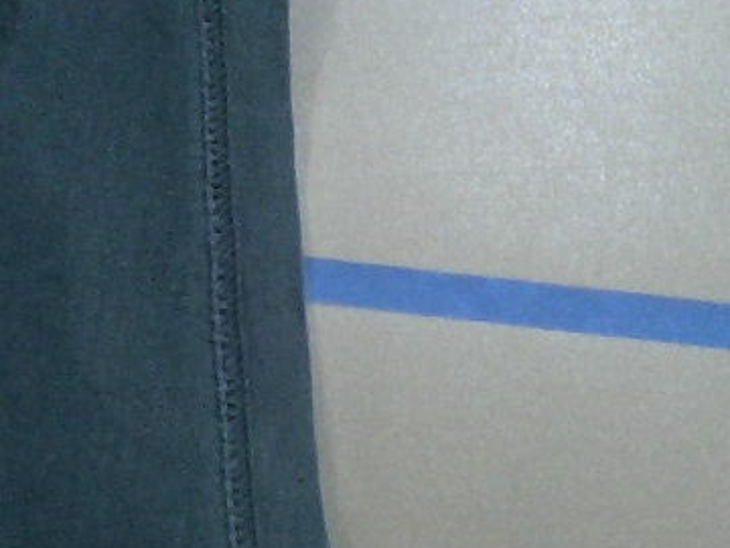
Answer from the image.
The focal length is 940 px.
Pixel (505, 506) is how far from the camera?
A. 2.2 in
B. 1.2 in
C. 4.1 in
D. 7.4 in
Answer: D. 7.4 in
Pixel (493, 13) is how far from the camera?
A. 2.6 in
B. 8.6 in
C. 15.6 in
D. 4.8 in
Answer: B. 8.6 in
Pixel (144, 82) is how far from the camera?
A. 16.9 in
B. 36.7 in
C. 3.5 in
D. 7.7 in
Answer: D. 7.7 in
Pixel (601, 477) is how far from the camera?
A. 7.6 in
B. 17.4 in
C. 11.5 in
D. 26.4 in
Answer: A. 7.6 in
Pixel (568, 508) is how far from the camera?
A. 7.5 in
B. 16.4 in
Answer: A. 7.5 in
Pixel (670, 520) is how far from the camera?
A. 11.8 in
B. 7.5 in
Answer: B. 7.5 in
How far from the camera would you say pixel (254, 429) is?
A. 40.6 in
B. 7.0 in
C. 22.6 in
D. 12.5 in
Answer: B. 7.0 in
